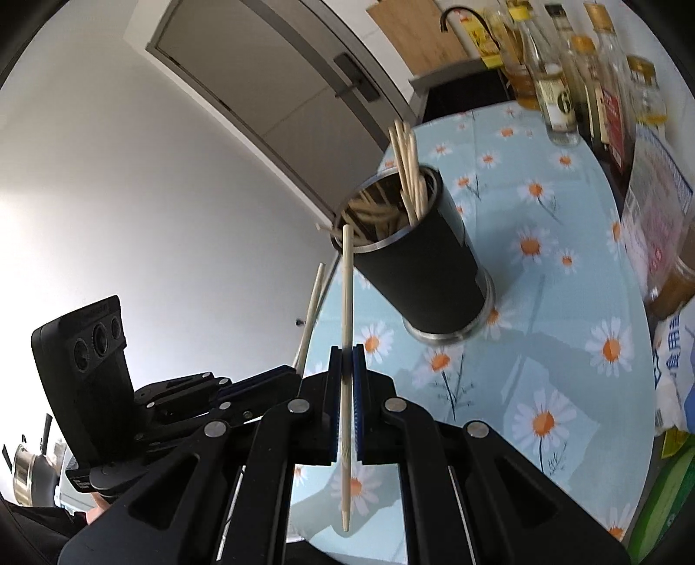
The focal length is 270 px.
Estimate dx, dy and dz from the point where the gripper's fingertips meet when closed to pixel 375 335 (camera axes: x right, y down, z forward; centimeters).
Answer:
(4.0, 2.6, 21.6)

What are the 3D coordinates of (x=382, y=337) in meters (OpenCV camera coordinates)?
(0.048, 0.064, 0.338)

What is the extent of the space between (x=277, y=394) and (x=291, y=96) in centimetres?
142.4

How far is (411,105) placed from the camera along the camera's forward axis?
76.5 centimetres

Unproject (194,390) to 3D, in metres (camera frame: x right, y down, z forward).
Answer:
(-0.102, 0.069, 0.151)

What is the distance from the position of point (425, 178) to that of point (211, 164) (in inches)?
58.03

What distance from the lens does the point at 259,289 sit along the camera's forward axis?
1.497m

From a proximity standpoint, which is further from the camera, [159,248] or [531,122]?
[159,248]

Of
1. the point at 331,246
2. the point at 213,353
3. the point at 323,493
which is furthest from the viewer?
the point at 331,246

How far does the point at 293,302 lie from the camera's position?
1.681 m

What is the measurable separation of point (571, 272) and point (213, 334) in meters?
1.429

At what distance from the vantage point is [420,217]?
6.67 inches

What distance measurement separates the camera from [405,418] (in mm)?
71

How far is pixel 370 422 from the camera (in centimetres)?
7.3

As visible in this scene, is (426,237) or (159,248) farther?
(159,248)

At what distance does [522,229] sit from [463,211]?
0.345 ft

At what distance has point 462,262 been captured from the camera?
21.0 cm

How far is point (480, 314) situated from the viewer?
260mm

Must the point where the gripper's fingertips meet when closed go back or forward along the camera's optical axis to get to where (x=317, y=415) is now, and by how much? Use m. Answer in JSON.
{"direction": "back", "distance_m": 0.052}

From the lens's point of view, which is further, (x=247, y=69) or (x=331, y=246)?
(x=331, y=246)

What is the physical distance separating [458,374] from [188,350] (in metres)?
1.295

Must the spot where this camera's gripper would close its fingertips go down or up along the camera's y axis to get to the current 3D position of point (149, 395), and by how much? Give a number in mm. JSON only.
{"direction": "down", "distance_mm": 43}

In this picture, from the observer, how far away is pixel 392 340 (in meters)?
0.325

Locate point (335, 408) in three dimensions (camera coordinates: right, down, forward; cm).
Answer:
(-0.3, 3.8, 7.9)

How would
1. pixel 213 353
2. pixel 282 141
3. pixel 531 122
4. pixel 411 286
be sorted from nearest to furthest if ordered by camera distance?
pixel 411 286
pixel 531 122
pixel 213 353
pixel 282 141

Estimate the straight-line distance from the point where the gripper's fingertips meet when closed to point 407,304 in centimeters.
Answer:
12.7

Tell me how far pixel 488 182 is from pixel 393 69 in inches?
34.74
